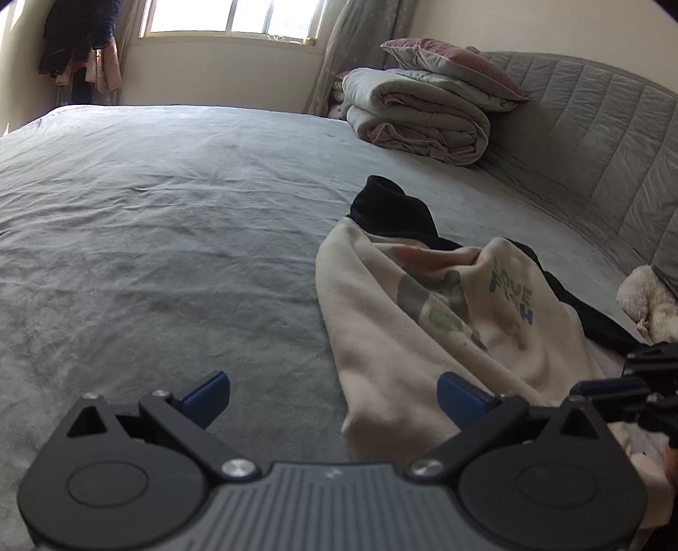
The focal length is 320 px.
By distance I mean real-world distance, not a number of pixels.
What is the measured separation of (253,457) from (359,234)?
0.803 ft

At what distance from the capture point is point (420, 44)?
1066 millimetres

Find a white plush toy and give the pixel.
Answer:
(652, 305)

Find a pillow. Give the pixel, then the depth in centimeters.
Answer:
(453, 64), 90.5 centimeters

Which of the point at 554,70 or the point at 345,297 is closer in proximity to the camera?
the point at 345,297

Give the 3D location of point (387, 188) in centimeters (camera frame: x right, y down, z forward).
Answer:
(6.7, -12.0, 43.4)

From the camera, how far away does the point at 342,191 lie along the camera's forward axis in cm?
52.3

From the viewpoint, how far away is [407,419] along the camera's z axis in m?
0.155

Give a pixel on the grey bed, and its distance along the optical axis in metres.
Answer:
(164, 218), 0.324 metres

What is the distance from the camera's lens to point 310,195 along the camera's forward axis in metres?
0.472

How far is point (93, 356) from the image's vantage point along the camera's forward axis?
0.515 feet

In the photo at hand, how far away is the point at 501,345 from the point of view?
263 mm

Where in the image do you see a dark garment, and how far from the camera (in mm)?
[393,210], 399 mm

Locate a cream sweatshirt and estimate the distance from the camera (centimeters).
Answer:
(445, 322), 24.8 centimeters

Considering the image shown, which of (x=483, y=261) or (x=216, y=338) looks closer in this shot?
(x=216, y=338)

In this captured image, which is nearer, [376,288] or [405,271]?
[376,288]

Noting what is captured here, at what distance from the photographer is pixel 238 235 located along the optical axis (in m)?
0.325

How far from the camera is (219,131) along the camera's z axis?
0.769 metres

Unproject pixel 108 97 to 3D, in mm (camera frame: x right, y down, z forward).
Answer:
(-1661, -1342, 1634)

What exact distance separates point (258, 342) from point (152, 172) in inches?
15.57

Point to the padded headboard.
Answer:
(596,145)

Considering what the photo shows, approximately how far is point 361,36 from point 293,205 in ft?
7.416

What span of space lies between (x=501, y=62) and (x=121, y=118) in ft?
5.290
